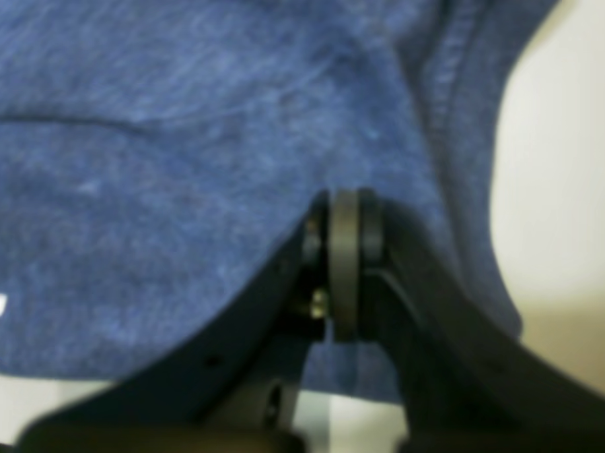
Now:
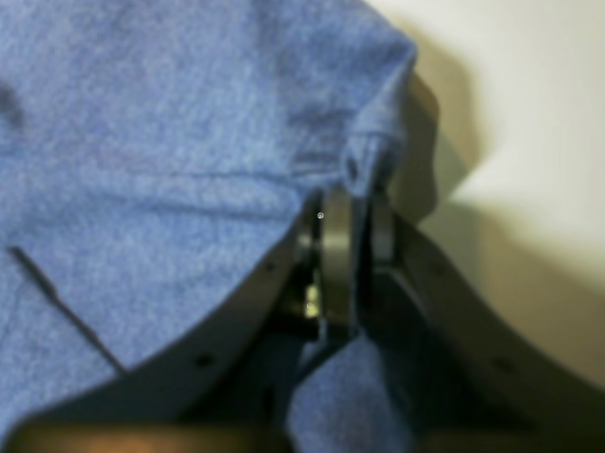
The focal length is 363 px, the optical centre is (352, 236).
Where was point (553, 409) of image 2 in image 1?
on the gripper
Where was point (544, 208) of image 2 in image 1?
out of view
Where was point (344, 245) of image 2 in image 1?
moved
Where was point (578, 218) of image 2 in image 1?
out of view
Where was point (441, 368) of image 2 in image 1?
on the gripper
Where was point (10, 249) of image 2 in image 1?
out of view
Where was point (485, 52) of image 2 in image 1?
out of view
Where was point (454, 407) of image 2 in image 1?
on the gripper
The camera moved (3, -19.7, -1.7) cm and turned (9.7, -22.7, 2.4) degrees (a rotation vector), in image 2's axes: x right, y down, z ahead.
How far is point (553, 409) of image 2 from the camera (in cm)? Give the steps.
Match in image 1: it moves with the camera, so can't triangulate
Depth by eye ≈ 5.0 cm
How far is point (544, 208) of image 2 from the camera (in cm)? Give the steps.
Match in image 1: out of view, so can't triangulate
Depth by eye ≈ 10.6 cm
